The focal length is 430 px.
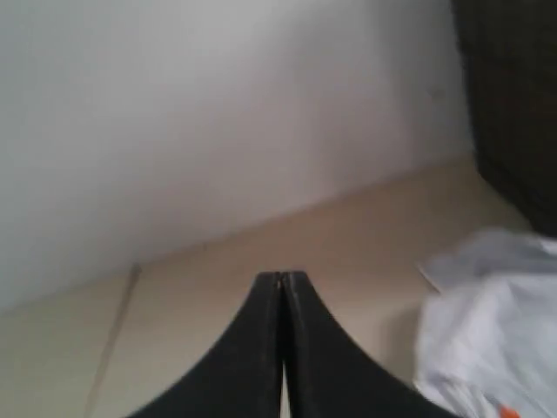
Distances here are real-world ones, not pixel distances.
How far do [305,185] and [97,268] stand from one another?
43.0cm

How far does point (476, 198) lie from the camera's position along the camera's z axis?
62.1cm

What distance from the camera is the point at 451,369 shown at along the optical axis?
41.4cm

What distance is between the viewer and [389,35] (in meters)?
0.59

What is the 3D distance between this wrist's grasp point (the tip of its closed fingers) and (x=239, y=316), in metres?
0.03

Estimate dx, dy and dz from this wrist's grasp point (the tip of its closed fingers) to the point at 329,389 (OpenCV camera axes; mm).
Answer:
(6, -2, -55)

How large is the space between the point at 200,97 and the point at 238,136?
8.2 centimetres

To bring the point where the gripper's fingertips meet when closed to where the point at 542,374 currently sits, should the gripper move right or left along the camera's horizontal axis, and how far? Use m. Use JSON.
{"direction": "right", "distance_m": 0.230}

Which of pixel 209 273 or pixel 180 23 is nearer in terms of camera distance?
pixel 180 23

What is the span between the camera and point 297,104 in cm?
64.7

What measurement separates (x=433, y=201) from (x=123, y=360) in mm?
509

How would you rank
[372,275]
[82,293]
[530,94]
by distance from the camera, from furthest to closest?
[82,293] > [372,275] > [530,94]

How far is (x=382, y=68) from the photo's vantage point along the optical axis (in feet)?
2.03

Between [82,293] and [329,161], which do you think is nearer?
[329,161]

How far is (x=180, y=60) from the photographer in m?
0.61

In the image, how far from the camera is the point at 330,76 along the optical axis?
0.62m

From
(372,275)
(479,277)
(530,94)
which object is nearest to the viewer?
(530,94)

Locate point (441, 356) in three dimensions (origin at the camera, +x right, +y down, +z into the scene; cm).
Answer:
(16.4, 16.5, 43.0)

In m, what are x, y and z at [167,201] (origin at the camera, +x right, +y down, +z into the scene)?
(-0.189, 0.020, 0.740)

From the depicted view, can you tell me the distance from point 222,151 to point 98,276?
1.212 ft

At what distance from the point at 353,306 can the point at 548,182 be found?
0.830 feet

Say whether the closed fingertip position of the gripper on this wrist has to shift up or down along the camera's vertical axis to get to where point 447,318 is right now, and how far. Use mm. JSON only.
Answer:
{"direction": "down", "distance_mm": 107}

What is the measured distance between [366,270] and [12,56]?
0.58 meters

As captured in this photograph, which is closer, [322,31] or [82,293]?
[322,31]

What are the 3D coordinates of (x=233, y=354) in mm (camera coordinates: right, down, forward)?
(-8, 29, 77)

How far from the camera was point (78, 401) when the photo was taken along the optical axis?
0.59 metres

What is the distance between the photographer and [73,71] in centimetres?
62.0
